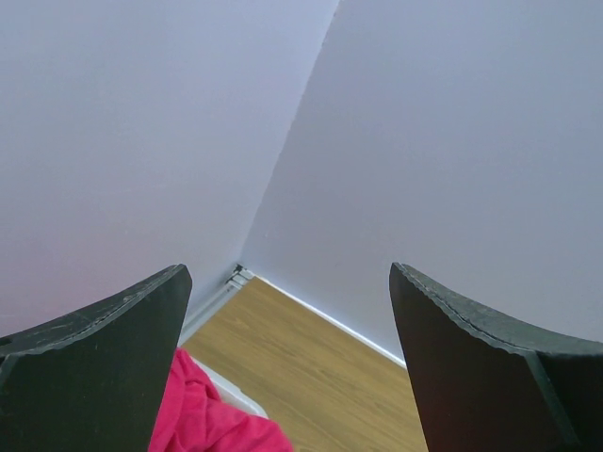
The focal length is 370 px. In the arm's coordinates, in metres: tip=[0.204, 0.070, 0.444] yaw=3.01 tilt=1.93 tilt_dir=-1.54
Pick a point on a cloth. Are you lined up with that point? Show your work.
Cloth: pixel (195, 423)
Spot straight below the gripper: below the image
Gap right in the image ≈ 0.007 m
Gap up in the image ≈ 0.114 m
Image right, in the arm's axes = (cos(yaw), sin(yaw)) = (cos(3.01), sin(3.01)) = (-0.991, 0.131)
Image up, in the arm's axes = (-sin(yaw), cos(yaw)) = (-0.131, -0.991)
Move = gap right × image right + gap up × image up = 0.007 × (-0.991, 0.131) + 0.114 × (-0.131, -0.991) = (-0.022, -0.112) m
Target = tip + move = (0.204, 0.070) + (-0.022, -0.112) = (0.182, -0.042) m
Length of the move = √((-0.022)² + (-0.112)²) = 0.114 m
Lined up (within 0.02 m)? 0.114 ≥ 0.02, so no
